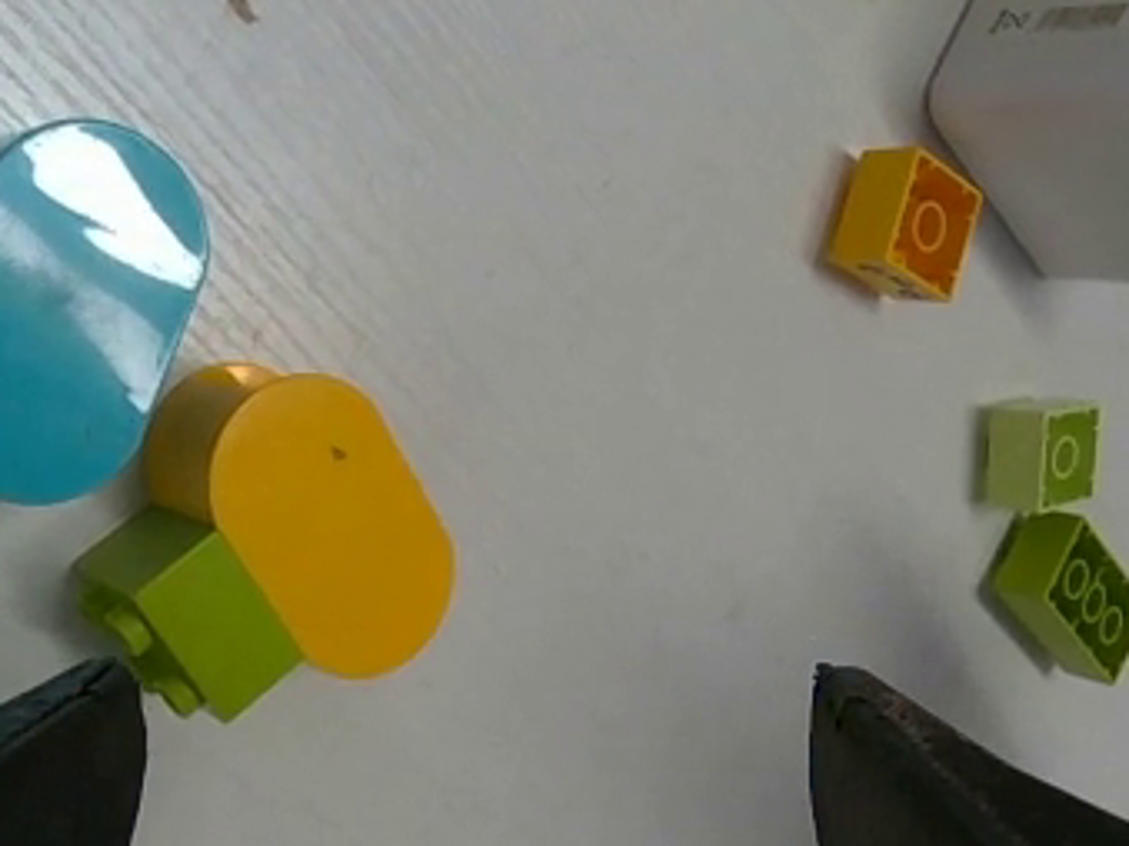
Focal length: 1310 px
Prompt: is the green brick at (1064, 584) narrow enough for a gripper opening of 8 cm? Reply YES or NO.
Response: YES

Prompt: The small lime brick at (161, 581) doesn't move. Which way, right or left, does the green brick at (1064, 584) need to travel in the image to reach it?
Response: left

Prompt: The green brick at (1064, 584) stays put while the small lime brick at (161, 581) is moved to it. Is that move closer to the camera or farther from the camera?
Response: farther

